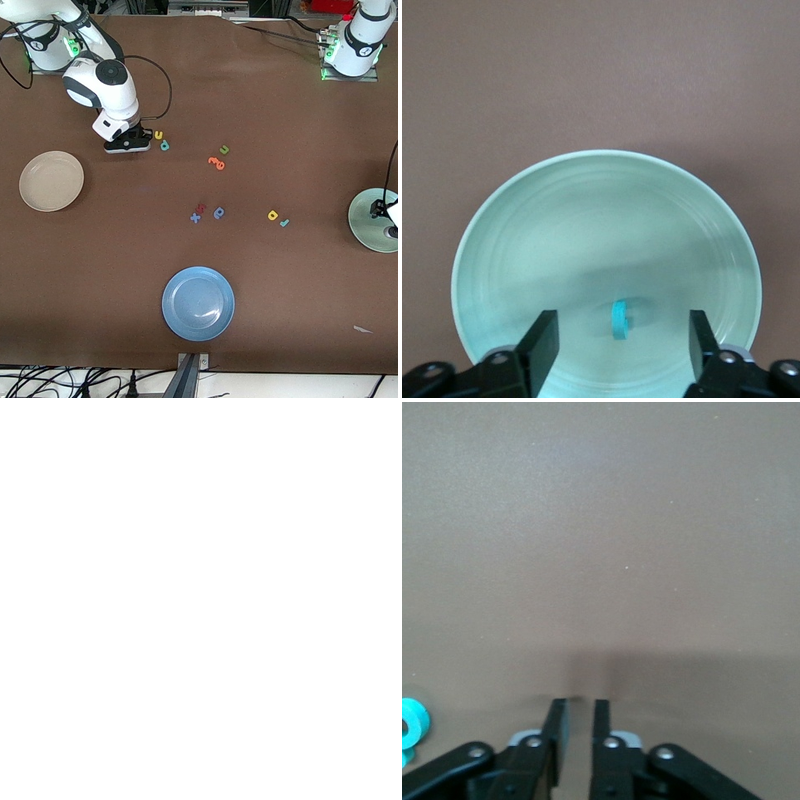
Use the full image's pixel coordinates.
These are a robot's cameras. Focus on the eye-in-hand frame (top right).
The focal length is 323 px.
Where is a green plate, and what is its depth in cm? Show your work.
Position in the image: (542, 233)
Edge pixels: (452, 274), (759, 274)
Size in the image = 759 - 452 = 307 px
Real size ≈ 19.2 cm
Distance = focal length × real size / size in the image = 323 × 19.2 / 307 = 20.2 cm
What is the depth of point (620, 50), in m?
0.200
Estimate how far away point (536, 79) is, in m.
0.202
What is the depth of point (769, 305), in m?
0.234
